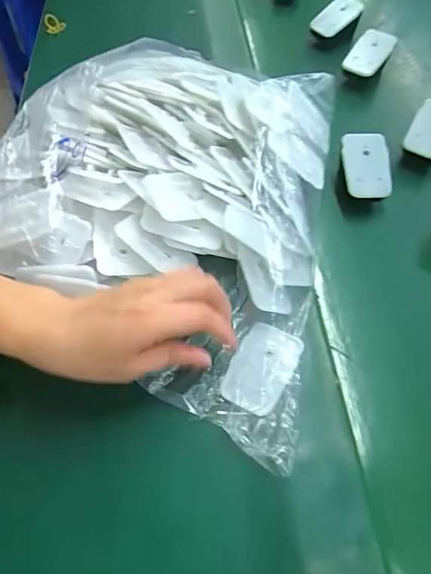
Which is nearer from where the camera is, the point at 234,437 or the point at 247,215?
the point at 234,437

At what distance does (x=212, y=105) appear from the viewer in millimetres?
384

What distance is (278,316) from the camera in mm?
340

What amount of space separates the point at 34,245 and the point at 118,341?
12.8cm

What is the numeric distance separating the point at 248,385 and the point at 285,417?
0.114 feet

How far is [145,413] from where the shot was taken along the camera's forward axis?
30.5 cm

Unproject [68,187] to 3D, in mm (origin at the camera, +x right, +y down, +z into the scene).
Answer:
(-122, -83, 347)

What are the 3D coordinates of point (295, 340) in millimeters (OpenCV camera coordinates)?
(63, 42, 327)

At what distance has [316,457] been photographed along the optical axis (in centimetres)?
29.1

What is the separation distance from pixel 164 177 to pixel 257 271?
0.11 metres

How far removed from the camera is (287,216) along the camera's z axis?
1.167ft

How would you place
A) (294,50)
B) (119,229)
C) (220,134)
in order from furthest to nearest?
(294,50)
(220,134)
(119,229)

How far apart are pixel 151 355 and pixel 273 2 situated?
0.58 meters

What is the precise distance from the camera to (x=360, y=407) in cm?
31.3

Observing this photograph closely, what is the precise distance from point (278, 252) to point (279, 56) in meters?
0.54

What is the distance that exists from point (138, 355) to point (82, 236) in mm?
121

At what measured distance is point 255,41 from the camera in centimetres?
73.7

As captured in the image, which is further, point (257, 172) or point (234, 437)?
point (257, 172)

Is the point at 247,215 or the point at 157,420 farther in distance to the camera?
the point at 247,215

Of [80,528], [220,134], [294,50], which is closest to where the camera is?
[80,528]

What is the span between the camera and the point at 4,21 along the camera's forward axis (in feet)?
4.01

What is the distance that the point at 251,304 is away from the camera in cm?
34.3

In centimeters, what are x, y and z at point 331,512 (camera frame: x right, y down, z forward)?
(7.7, 15.0, 27.8)
